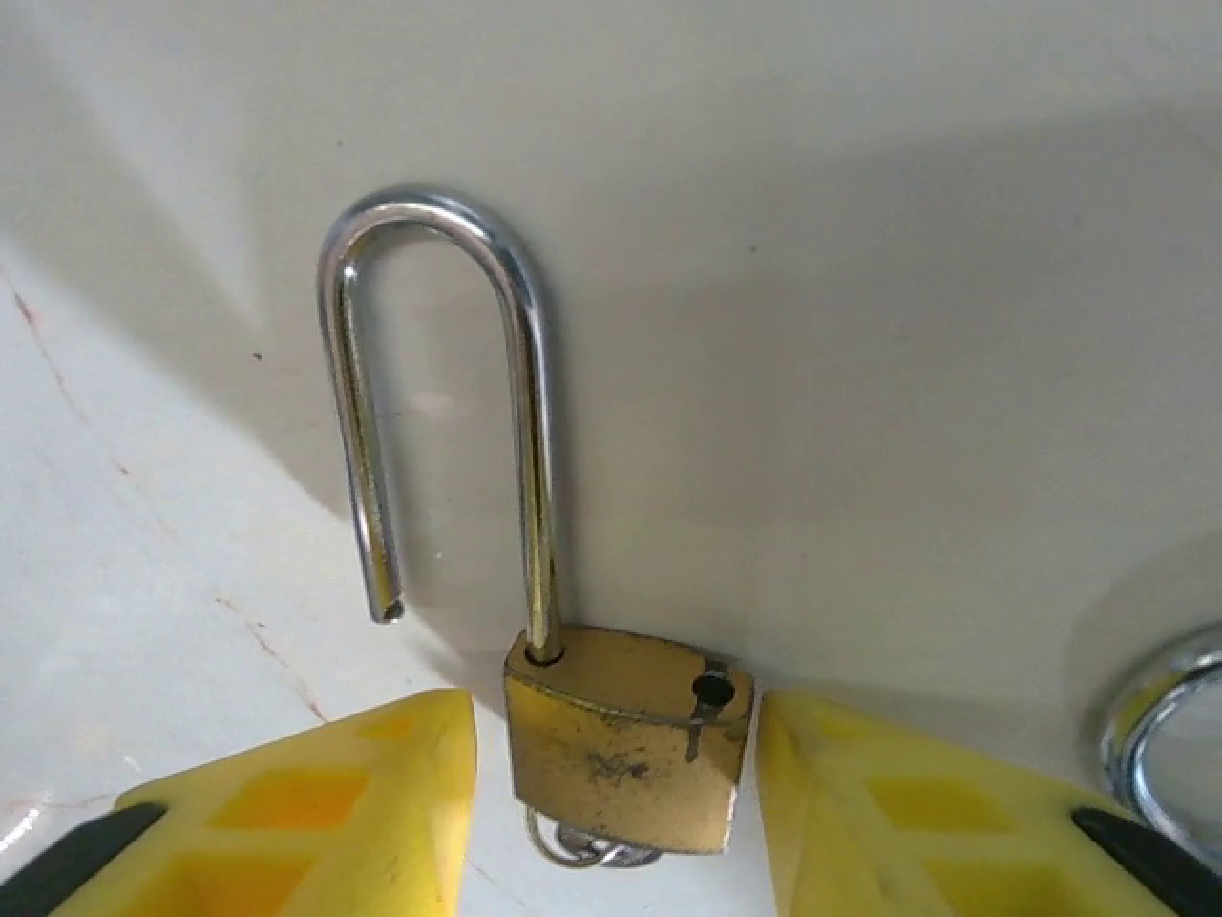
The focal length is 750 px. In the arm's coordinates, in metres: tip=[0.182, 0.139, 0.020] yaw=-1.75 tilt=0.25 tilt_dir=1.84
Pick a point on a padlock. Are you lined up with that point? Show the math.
Padlock: at (619, 746)
Where the gripper would land: (617, 727)
Offset right in the image ≈ 0.001 m
Offset up in the image ≈ 0.004 m
Image right, in the arm's axes = (cos(yaw), sin(yaw)) = (cos(-1.75), sin(-1.75)) = (-0.178, -0.984)
Image up, in the arm's axes = (-sin(yaw), cos(yaw)) = (0.984, -0.178)
Move = offset right × image right + offset up × image up = 0.001 × (-0.178, -0.984) + 0.004 × (0.984, -0.178) = (0.004, -0.002) m
New position = tip + move = (0.182, 0.139) + (0.004, -0.002) = (0.186, 0.137) m
Length of the move = √(0.004² + (-0.002)²) = 0.004 m
Lined up (within 0.02 m)? 0.004 < 0.02, so yes
